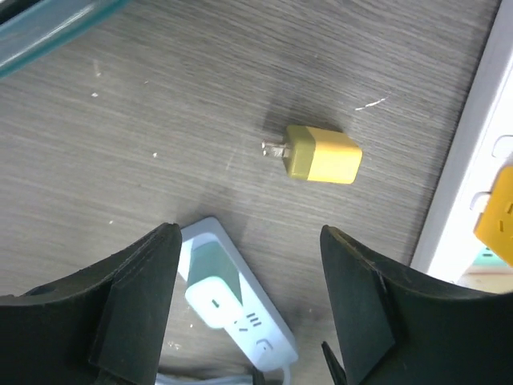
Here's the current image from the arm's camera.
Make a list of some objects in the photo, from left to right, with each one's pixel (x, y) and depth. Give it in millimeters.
clear blue plastic container: [30, 30]; 122 mm
white plug adapter: [213, 290]; 203 mm
white power strip: [261, 333]; 286 mm
yellow block: [337, 158]; 195 mm
white power strip: [447, 246]; 244 mm

